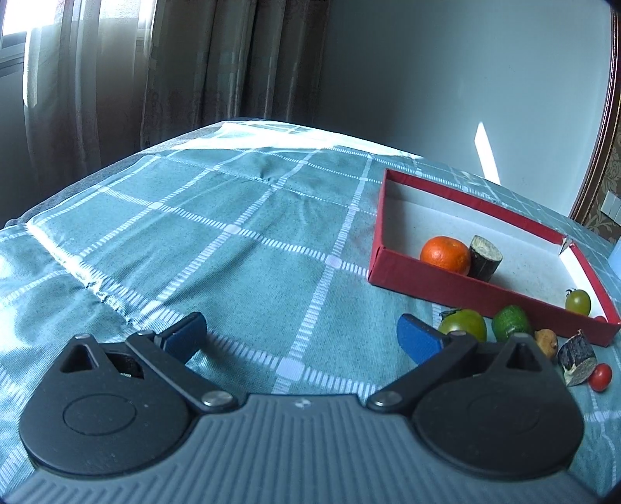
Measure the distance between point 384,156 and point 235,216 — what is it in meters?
0.371

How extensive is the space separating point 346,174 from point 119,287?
32.3 centimetres

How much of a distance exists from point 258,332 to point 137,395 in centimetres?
10.9

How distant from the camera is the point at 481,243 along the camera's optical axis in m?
0.223

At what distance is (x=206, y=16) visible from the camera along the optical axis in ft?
1.951

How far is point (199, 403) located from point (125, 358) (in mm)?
40

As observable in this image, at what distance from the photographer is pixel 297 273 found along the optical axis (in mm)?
210

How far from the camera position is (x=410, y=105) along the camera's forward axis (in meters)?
1.023

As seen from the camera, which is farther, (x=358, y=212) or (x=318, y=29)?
(x=318, y=29)

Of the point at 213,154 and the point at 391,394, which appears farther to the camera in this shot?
the point at 213,154

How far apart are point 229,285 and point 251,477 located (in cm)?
15.9

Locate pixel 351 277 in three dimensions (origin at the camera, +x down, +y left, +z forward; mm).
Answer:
(24, -37, 219)

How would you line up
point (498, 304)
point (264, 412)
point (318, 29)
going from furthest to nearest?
point (318, 29) > point (498, 304) > point (264, 412)

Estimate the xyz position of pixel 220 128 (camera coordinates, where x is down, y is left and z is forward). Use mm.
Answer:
(-235, 164, 531)

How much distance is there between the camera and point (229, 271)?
7.91 inches

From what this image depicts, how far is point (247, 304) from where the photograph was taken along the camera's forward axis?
0.588ft

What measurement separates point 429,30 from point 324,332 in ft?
4.016

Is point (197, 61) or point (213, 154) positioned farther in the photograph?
point (197, 61)

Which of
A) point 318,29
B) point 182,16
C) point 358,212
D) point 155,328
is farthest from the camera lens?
point 318,29

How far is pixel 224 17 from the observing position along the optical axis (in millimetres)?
615

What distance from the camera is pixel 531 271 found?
0.266 m

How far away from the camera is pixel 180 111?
750mm

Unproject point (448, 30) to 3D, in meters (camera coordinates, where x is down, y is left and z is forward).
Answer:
(-0.845, -0.572, 0.787)
